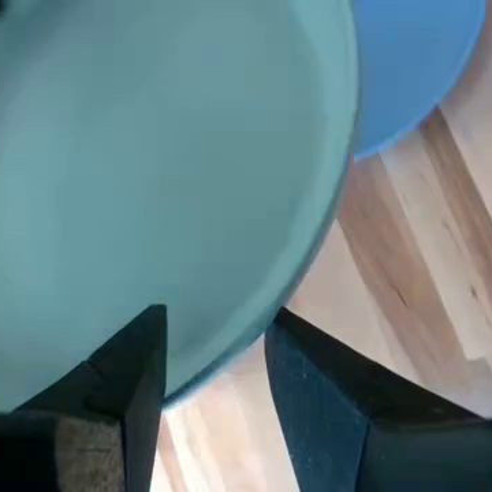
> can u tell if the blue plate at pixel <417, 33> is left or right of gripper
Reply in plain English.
I'd say right.
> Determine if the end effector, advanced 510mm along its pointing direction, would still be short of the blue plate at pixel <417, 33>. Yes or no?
No.
